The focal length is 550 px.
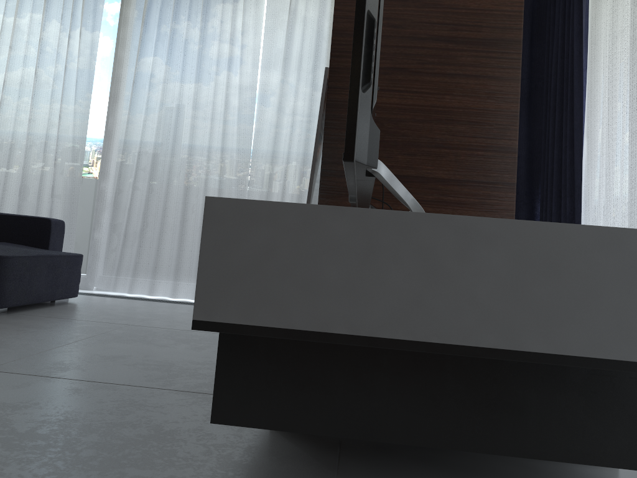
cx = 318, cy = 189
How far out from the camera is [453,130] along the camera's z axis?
2.26 meters

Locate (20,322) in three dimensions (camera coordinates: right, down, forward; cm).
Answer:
(-135, 60, 250)

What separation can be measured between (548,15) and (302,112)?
187 centimetres

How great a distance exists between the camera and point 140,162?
13.4 feet

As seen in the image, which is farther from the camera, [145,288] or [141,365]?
[145,288]

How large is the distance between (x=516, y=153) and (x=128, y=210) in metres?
2.87

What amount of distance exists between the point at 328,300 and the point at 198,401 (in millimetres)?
878

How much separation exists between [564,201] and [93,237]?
3329 mm

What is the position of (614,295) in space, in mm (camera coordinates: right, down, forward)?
(422, 150, 783)

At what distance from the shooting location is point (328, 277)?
0.82 m

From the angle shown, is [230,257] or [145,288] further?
[145,288]

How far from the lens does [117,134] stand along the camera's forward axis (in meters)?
4.15

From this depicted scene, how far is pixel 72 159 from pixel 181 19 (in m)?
1.35

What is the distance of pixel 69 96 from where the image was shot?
426 cm

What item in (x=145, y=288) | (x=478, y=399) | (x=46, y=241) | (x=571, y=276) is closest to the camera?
(x=571, y=276)

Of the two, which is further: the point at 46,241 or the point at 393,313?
the point at 46,241

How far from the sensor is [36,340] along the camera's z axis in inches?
83.9

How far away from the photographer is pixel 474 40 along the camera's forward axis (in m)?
2.29

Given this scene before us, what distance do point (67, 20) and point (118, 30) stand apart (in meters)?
0.40

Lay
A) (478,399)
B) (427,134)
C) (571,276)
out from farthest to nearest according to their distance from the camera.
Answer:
1. (427,134)
2. (478,399)
3. (571,276)

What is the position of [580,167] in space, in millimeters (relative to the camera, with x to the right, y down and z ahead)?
(1521, -133, 3195)

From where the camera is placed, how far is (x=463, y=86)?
2.27 metres

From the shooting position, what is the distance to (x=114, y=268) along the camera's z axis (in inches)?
159
